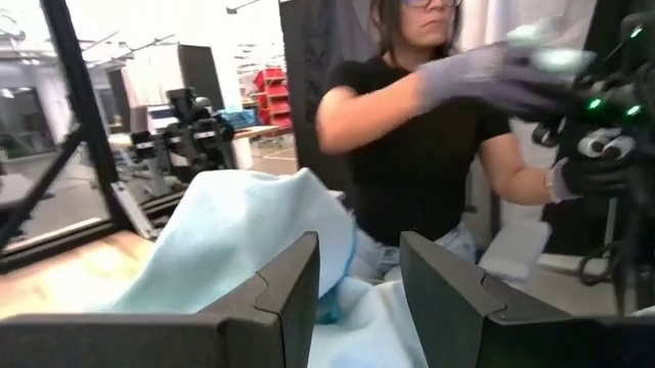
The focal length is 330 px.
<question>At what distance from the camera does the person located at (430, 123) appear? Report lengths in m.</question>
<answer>0.69 m.</answer>
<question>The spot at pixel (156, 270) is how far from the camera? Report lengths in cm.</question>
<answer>Looks like 15 cm.</answer>
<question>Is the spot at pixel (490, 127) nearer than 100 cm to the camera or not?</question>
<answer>yes</answer>
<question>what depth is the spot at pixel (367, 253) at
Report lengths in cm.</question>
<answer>About 82 cm from the camera.</answer>
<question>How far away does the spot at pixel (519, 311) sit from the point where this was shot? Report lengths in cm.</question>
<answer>Somewhere near 6 cm.</answer>
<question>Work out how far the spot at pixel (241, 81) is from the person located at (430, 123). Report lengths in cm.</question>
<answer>Somewhere around 401 cm.</answer>
